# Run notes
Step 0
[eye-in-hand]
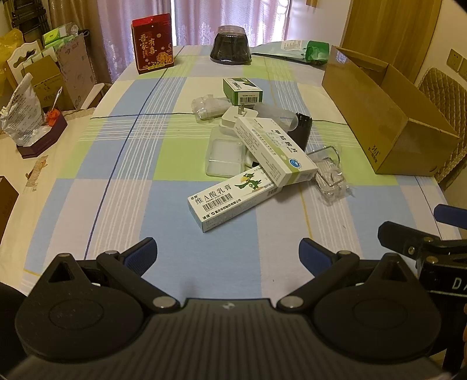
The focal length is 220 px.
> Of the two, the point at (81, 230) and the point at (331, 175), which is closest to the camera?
the point at (81, 230)
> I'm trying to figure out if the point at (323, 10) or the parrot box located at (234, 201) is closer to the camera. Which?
the parrot box located at (234, 201)
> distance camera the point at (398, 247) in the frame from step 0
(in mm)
roughly 113 millimeters
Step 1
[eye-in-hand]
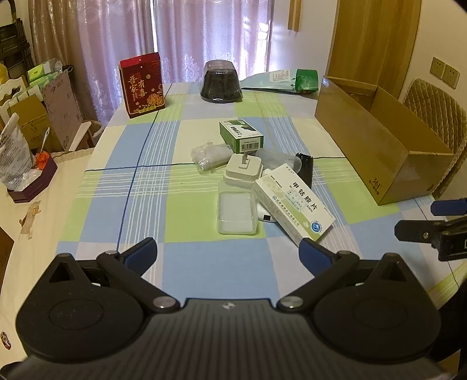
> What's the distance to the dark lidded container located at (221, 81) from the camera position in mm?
roughly 564 millimeters
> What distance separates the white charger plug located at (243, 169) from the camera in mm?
roughly 363 millimeters
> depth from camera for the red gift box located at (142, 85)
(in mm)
roughly 483 millimeters
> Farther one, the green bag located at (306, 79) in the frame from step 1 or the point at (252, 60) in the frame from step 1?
the point at (252, 60) in the frame from step 1
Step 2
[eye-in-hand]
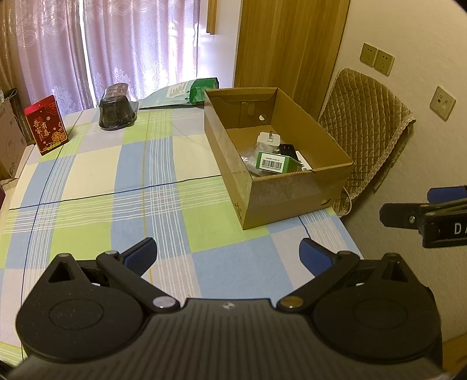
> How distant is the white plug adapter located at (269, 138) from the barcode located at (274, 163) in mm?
roughly 213 millimeters
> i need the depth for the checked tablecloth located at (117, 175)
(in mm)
roughly 462 millimeters
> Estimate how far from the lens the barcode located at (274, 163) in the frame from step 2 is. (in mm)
roughly 349 millimeters
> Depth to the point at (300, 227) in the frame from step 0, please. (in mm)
roughly 268 millimeters
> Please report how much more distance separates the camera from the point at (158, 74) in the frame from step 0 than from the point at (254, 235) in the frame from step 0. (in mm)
roughly 256 millimeters
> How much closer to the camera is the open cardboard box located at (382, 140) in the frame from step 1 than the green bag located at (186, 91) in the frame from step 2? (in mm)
353 millimeters
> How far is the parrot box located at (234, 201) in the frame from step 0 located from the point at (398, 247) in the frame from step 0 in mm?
roughly 184 millimeters
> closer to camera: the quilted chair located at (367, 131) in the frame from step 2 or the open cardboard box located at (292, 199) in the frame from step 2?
the open cardboard box
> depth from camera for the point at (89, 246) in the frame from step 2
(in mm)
roughly 333 millimeters
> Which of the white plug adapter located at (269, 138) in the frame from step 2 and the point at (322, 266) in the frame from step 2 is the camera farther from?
the white plug adapter located at (269, 138) in the frame from step 2
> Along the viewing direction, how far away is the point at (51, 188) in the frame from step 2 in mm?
roughly 410 millimeters
